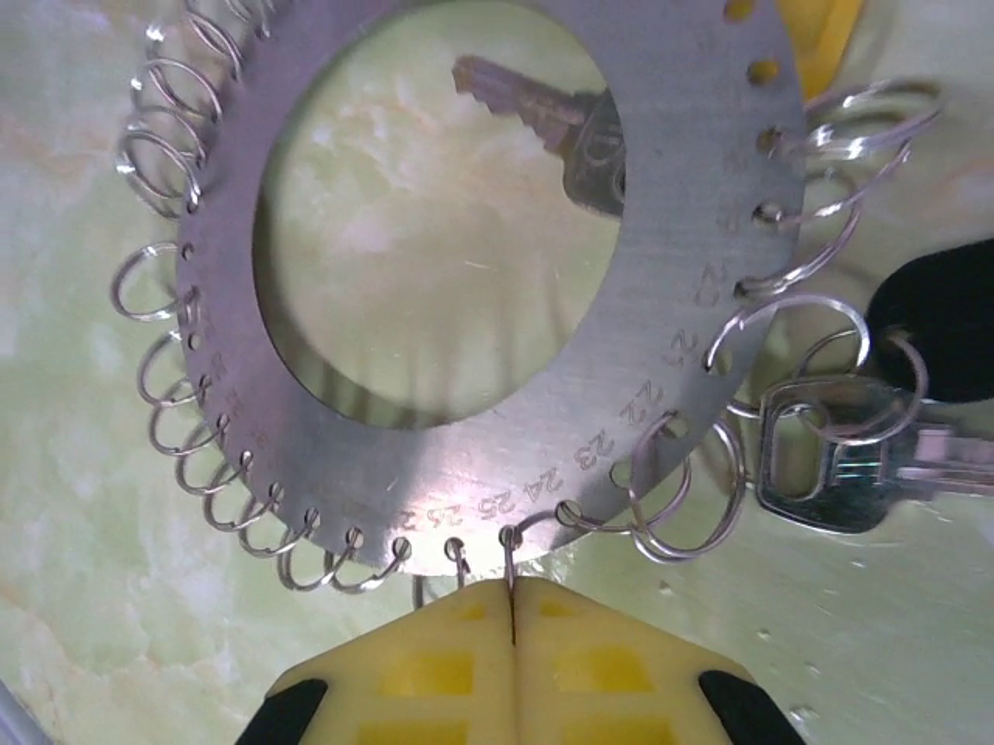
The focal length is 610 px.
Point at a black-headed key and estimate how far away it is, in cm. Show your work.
Location: (940, 334)
Endpoints: (929, 255), (929, 398)
Size in the image = 398 − 255 = 143 px
Actual size ≈ 2.2 cm
Distance = focal length × actual size ÷ size in the image = 610 × 2.2 ÷ 143 = 9.4 cm
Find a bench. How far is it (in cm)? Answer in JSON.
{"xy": [93, 590], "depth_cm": 16.6}
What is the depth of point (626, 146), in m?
0.103
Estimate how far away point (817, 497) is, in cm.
9.5
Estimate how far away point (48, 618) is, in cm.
17.3
